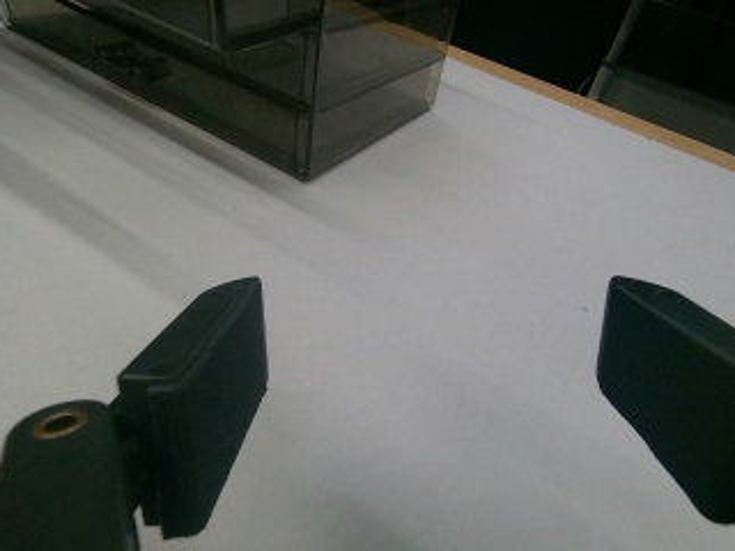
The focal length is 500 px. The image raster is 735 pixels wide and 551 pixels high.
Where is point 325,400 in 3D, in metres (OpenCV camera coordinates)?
(-0.013, 0.038, 0.152)

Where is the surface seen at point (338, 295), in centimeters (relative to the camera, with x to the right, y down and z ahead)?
(-1.0, 0.7, 18.6)

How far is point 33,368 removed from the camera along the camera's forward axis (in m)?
0.15

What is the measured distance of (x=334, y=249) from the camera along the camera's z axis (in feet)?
0.67

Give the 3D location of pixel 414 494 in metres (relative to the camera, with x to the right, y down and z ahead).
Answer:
(0.013, 0.059, 0.133)

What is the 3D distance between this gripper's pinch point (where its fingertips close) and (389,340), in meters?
0.06

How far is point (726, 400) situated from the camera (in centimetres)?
6.4

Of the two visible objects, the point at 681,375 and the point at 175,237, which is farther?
the point at 175,237

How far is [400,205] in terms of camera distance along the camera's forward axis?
0.24 metres

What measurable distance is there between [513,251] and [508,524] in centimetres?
12.4

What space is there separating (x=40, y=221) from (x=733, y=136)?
1780 millimetres

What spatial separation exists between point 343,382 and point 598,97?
1652 mm

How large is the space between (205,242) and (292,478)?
0.10m

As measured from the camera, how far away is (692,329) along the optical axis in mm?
72

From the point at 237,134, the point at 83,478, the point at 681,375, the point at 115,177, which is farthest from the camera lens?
the point at 237,134

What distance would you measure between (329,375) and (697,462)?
4.20 inches

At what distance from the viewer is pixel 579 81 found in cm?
153.6

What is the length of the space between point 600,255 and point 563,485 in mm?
128

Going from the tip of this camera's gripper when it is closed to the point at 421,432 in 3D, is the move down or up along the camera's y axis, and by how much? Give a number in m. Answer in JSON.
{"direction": "down", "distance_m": 0.040}

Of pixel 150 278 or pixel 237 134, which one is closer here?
pixel 150 278

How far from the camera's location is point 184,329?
7.3cm

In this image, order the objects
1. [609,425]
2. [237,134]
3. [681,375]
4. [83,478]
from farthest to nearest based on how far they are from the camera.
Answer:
[237,134], [609,425], [681,375], [83,478]

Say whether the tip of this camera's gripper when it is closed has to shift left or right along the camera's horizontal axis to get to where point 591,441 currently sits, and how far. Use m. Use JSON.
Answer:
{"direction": "right", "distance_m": 0.057}

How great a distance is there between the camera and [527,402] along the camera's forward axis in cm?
16.2

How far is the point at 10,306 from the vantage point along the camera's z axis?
16.0 centimetres

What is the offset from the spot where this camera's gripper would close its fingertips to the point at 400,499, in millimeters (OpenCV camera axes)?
(-5, 53, 20)

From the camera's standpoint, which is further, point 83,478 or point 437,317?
point 437,317
